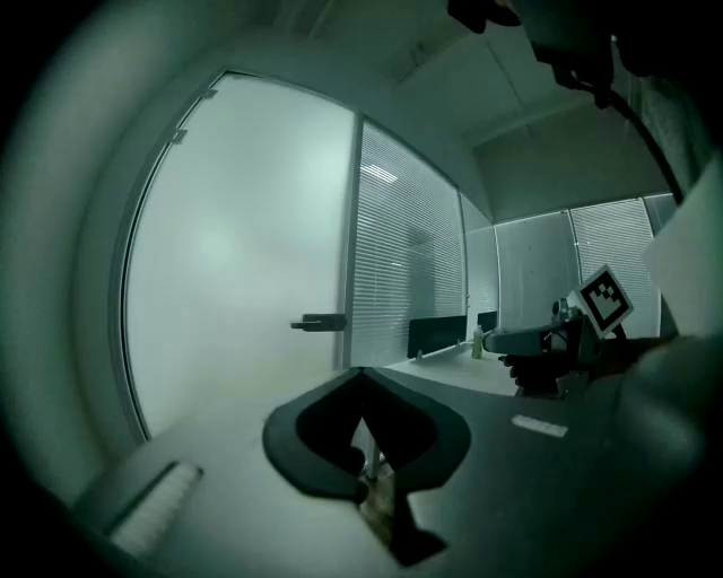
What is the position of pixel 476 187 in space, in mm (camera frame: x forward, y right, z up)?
(1794, 1505, 1284)

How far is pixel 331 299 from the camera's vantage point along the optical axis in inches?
29.37

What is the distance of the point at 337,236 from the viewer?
2.525 ft

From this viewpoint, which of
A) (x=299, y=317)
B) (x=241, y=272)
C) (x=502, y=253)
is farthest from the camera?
(x=502, y=253)

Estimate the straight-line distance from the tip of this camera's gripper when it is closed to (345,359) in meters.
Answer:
0.697

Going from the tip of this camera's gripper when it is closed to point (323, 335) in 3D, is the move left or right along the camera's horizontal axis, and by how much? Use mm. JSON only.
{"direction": "left", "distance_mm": 171}

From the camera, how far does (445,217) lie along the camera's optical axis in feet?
4.368

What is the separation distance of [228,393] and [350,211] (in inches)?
37.44

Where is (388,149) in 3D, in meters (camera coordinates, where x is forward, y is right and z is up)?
(1.003, 0.191, 0.962)

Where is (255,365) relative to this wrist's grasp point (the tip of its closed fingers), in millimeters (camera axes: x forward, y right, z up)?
(448, -409, -250)

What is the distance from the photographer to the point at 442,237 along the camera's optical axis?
127.3 cm

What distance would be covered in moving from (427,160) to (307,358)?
5.558 feet

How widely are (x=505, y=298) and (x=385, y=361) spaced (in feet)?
7.321

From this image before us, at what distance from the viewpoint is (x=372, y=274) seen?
0.871 metres

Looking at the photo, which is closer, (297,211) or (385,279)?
(297,211)

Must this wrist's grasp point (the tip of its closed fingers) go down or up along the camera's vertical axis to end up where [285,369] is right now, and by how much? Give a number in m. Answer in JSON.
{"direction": "down", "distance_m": 0.287}

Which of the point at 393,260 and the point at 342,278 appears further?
the point at 393,260

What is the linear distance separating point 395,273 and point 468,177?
182.1 cm

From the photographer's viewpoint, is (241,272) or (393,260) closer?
(241,272)

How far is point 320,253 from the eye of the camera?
72.3 centimetres

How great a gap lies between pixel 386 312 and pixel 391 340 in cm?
16.5

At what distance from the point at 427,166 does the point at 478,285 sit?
50.51 inches

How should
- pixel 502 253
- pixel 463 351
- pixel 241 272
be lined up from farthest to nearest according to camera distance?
pixel 502 253 → pixel 463 351 → pixel 241 272

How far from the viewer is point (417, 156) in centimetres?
118.1

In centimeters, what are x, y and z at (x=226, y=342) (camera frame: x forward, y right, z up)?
(50.6, -48.5, -20.5)

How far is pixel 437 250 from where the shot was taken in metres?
1.220

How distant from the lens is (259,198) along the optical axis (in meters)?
0.581
